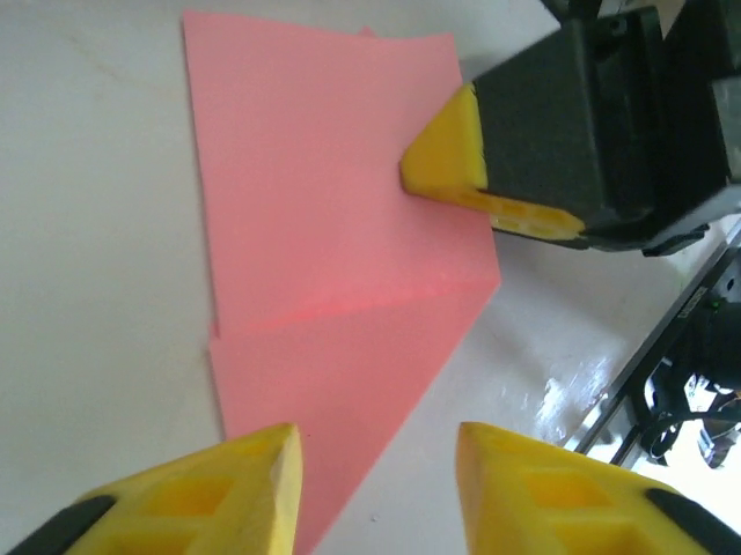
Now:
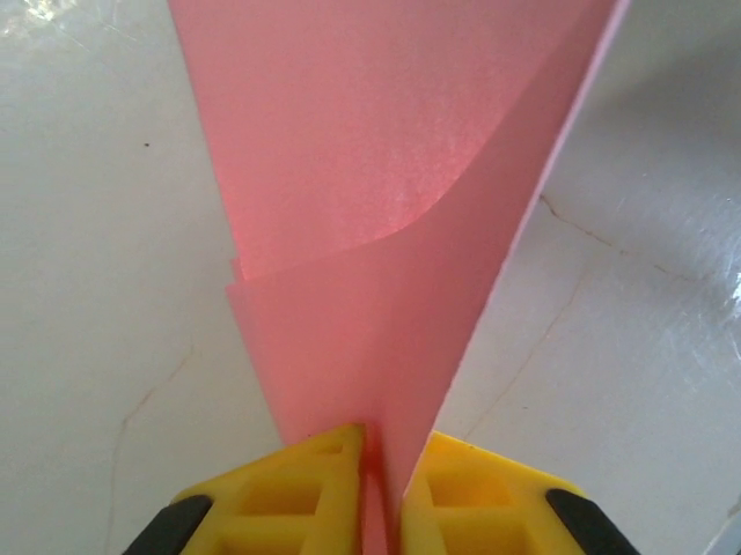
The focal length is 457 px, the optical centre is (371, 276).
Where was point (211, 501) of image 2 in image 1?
on the gripper
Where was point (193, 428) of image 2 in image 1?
[232, 375]
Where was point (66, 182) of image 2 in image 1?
[200, 210]
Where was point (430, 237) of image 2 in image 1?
[383, 289]
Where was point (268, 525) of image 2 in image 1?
on the gripper
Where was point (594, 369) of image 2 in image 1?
[455, 389]
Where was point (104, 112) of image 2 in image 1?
[230, 178]
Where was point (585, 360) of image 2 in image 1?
[451, 382]
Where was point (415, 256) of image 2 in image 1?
[374, 298]
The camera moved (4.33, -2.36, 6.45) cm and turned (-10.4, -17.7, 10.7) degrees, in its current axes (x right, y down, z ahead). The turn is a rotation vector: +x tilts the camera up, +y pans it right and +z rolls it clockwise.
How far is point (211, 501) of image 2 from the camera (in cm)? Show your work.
In image 1: it moves with the camera, so can't triangulate
Estimated depth ≈ 6.3 cm
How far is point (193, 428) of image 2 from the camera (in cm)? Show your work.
In image 1: (232, 375)
Lens distortion: small
Corrected for the turn = (232, 375) rotated by (10.4, 17.7, -10.7) degrees = (390, 298)
Shift in x = 390 − 193 = 197 px
Pixels from centre = 390 − 371 = 19 px
Depth = (focal length × move right − pixels from centre × move ahead) / shift = (457 × 4.33 − 19 × 6.45) / 197 = (1978.81 − 122.55) / 197 = 1856.26 / 197 = 9.4 cm
